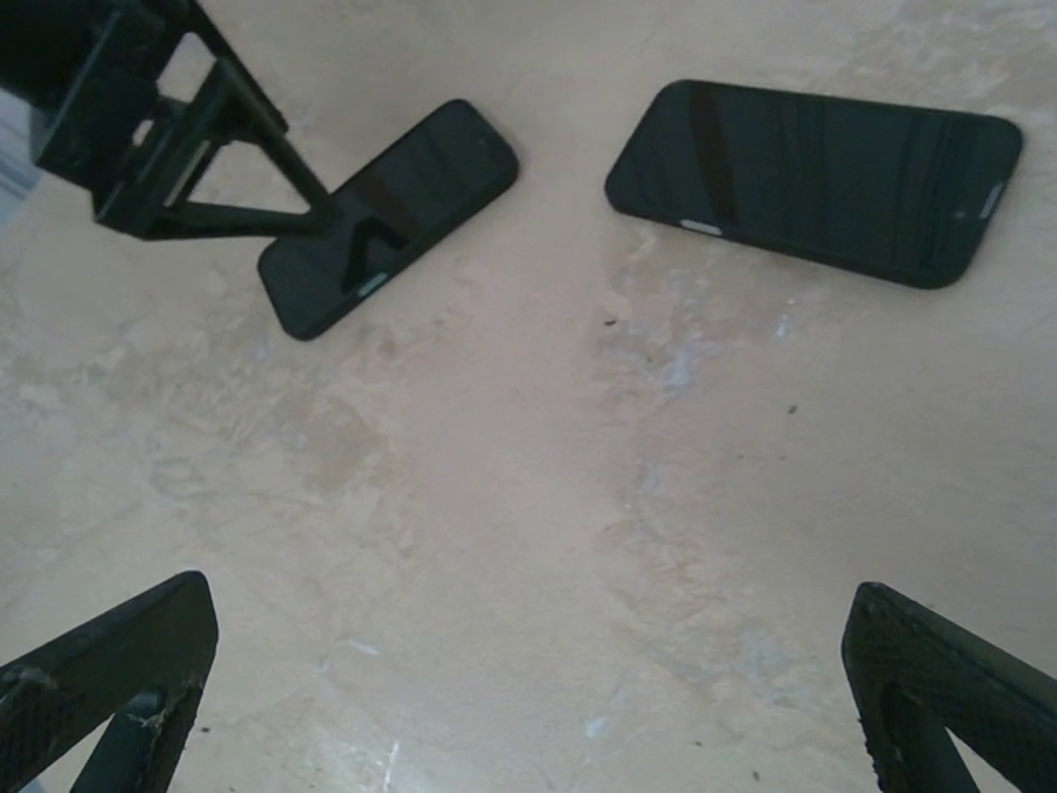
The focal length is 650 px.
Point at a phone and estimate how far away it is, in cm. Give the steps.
Pixel: (871, 189)
Endpoints: (640, 122), (992, 211)
Apparent size = sqrt((992 - 640)**2 + (211 - 122)**2) = 363 px
True size ~ 14.9 cm
Distance = focal length * true size / apparent size = 650 * 14.9 / 363 = 26.7 cm
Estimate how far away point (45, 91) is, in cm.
22.0
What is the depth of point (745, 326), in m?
0.256
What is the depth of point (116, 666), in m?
0.074
